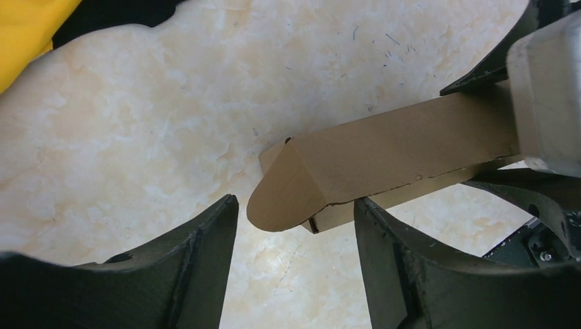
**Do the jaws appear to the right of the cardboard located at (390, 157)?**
no

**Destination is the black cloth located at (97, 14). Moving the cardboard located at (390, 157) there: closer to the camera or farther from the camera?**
farther

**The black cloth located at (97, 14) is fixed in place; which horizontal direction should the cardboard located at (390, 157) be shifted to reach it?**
left

